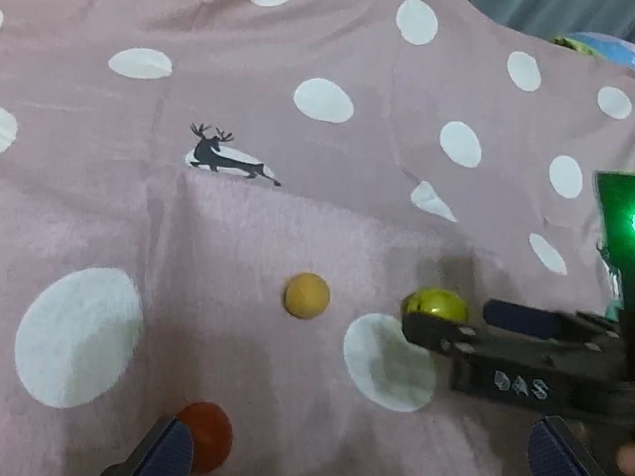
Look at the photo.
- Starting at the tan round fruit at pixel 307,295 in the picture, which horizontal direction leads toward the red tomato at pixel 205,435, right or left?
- left
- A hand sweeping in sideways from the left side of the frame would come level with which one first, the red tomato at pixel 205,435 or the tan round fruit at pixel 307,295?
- the red tomato
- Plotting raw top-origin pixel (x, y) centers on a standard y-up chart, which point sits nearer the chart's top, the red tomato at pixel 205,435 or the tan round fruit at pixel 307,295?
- the red tomato
